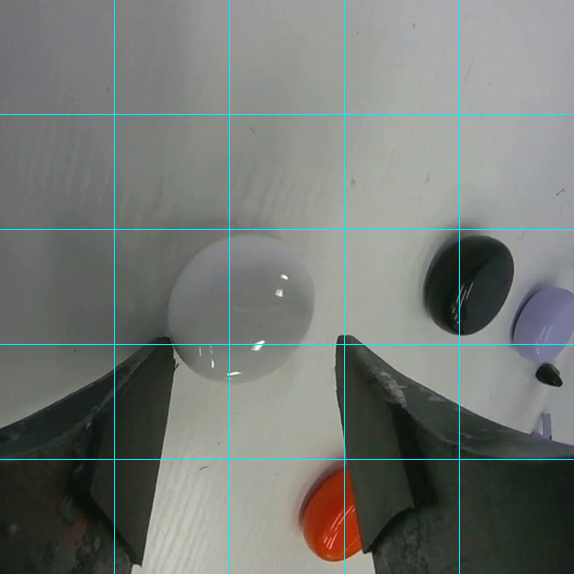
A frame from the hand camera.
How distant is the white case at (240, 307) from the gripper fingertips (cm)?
1.5
